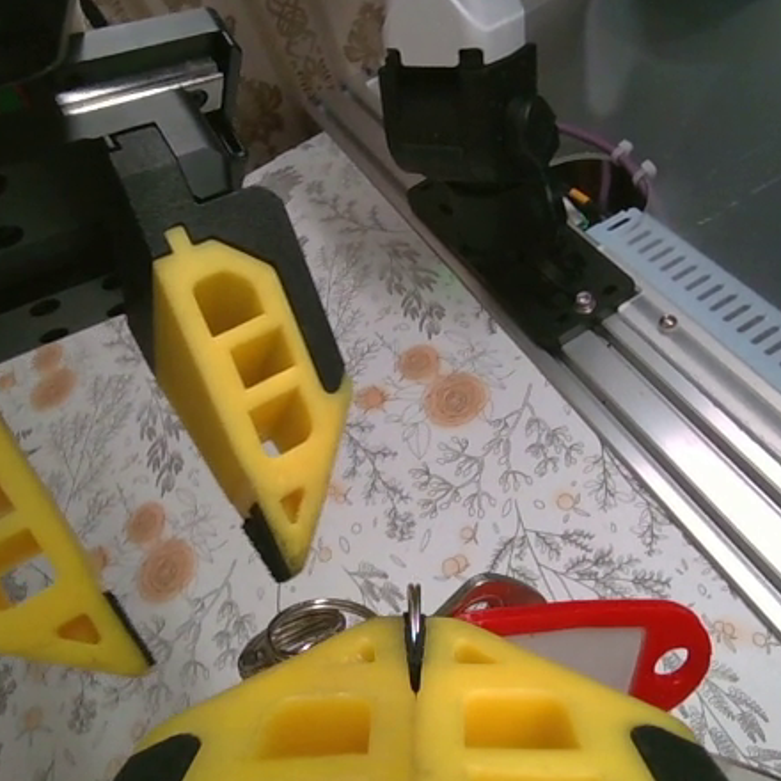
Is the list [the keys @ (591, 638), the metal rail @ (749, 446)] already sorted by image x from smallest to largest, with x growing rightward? Yes.
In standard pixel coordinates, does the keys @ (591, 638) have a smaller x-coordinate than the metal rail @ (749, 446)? Yes.
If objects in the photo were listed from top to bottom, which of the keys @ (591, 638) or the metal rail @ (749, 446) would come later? The keys.
